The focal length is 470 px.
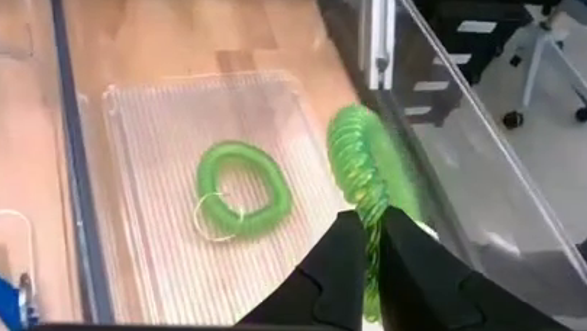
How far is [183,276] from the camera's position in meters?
0.226

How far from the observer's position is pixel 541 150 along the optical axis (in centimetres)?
152.8

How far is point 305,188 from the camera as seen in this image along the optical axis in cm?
27.4

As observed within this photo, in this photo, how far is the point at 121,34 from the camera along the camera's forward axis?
0.299 m

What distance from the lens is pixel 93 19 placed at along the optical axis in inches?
11.74

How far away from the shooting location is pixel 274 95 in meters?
0.307

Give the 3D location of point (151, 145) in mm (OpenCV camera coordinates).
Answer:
(-78, -11, 261)

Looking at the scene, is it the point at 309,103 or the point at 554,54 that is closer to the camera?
the point at 309,103

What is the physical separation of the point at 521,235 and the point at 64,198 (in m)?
0.212

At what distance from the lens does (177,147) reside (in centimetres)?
26.5

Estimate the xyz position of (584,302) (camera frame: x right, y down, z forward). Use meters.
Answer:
(0.103, 0.048, 0.162)

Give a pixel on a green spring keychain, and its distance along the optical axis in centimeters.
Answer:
[355,160], 10.6 centimeters

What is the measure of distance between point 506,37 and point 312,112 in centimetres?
28.4

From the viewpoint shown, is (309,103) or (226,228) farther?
(309,103)

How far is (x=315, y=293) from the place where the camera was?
6.6cm

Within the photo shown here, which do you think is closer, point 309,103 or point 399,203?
point 399,203

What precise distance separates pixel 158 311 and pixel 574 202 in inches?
60.75

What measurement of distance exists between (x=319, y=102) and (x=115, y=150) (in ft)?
0.435
